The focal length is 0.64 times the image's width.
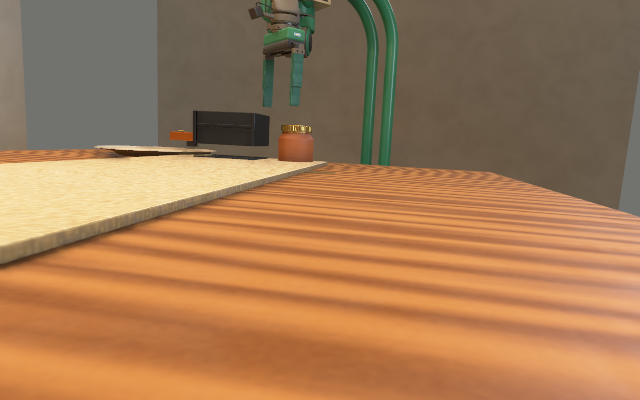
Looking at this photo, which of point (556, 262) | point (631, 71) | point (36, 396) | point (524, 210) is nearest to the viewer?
point (36, 396)

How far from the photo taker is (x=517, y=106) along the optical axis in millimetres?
5382

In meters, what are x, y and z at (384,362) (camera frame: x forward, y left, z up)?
(0.129, -0.020, -0.050)

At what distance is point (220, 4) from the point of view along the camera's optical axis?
590.1 cm

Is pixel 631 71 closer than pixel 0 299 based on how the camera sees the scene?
No

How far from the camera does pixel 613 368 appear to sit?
13.2 centimetres

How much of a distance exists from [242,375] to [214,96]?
635.8 cm

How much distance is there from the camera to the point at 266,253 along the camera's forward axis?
243 mm

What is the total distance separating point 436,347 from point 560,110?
19.972ft

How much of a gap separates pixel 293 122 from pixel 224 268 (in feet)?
19.167

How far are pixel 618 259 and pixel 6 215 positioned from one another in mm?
388

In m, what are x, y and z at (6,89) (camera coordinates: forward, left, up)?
(3.223, 2.416, 0.852)

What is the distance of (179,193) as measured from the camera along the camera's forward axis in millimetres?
391

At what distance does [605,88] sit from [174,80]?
5.780 metres

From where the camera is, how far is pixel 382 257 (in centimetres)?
24.7

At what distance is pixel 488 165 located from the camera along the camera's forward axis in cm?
553.9

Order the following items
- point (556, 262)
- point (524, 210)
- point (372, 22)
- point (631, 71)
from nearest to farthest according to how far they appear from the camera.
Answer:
point (556, 262) < point (524, 210) < point (372, 22) < point (631, 71)

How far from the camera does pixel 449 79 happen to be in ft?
18.001

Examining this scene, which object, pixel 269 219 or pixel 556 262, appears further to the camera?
pixel 269 219

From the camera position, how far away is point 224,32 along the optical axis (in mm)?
5943

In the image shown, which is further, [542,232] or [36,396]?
[542,232]

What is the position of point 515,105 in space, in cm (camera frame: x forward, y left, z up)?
(538.5, -251.7, 121.7)

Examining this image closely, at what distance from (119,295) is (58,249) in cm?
8.7
